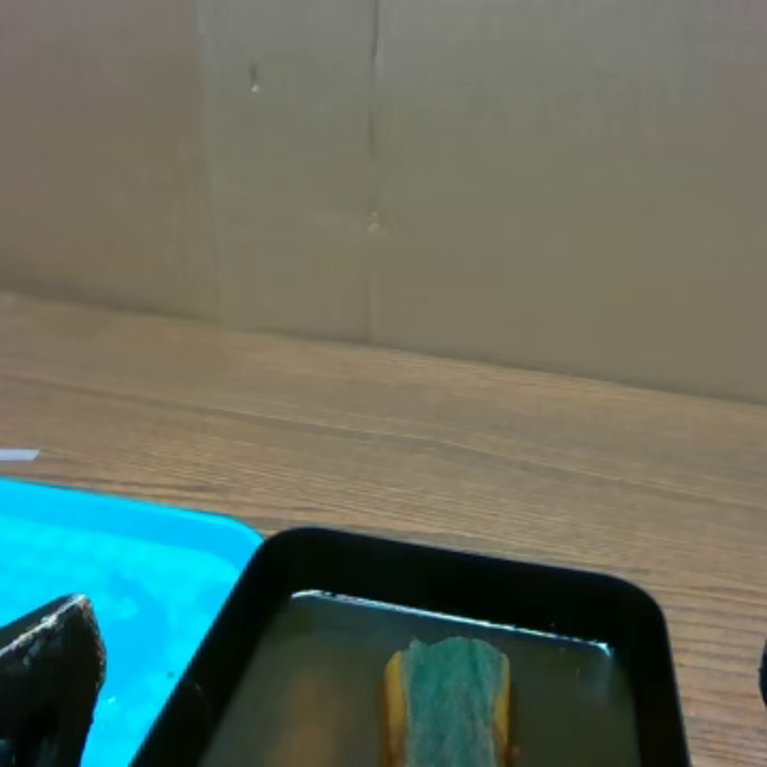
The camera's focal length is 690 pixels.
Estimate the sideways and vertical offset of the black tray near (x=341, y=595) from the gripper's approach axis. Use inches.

Left 1.8 in, down 6.7 in

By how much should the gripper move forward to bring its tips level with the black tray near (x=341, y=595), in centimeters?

19.8 cm

